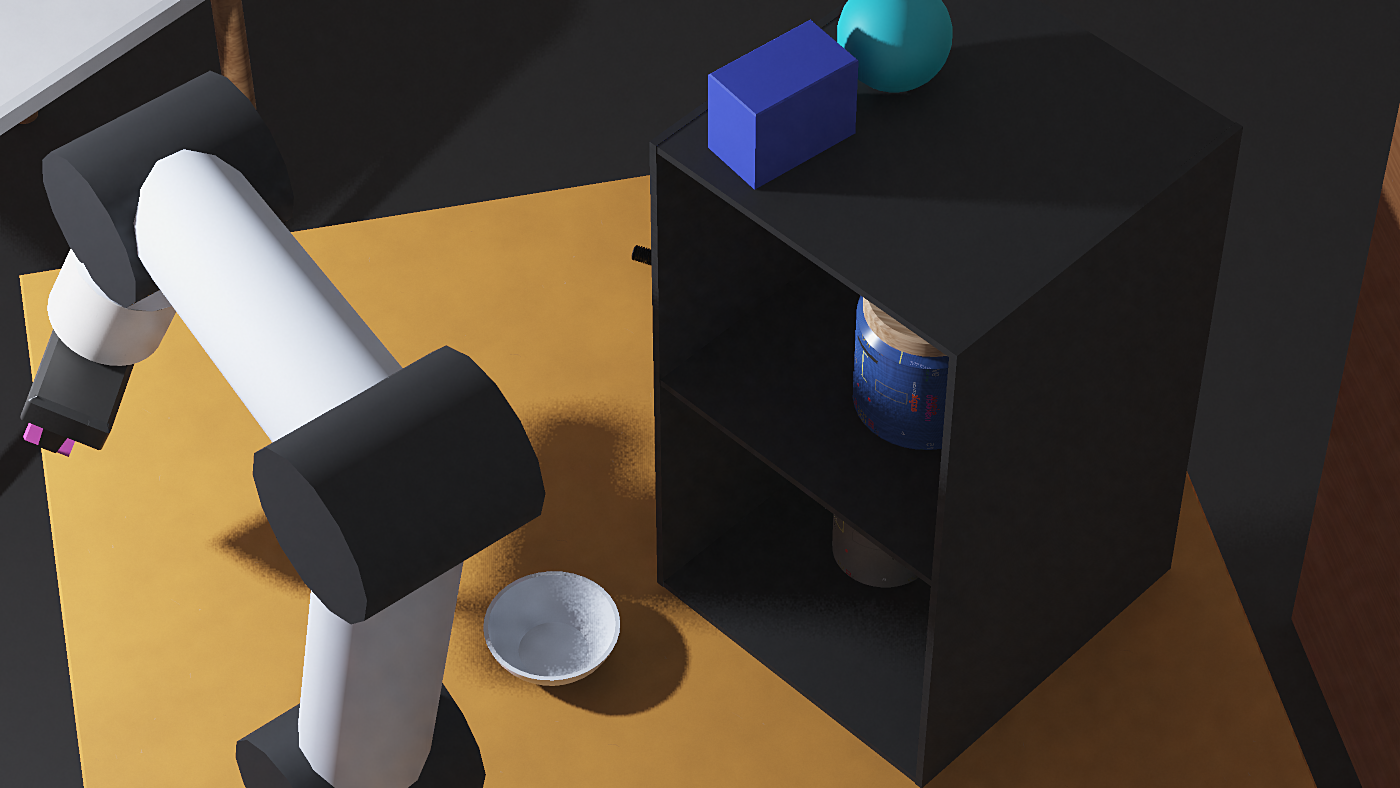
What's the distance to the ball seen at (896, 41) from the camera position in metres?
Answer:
1.95 m
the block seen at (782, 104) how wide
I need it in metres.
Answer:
0.10 m
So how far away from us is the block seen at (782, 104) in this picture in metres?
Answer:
1.92 m
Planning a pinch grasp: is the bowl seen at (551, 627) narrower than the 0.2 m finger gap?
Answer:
yep
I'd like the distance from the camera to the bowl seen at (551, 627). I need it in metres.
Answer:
2.26 m
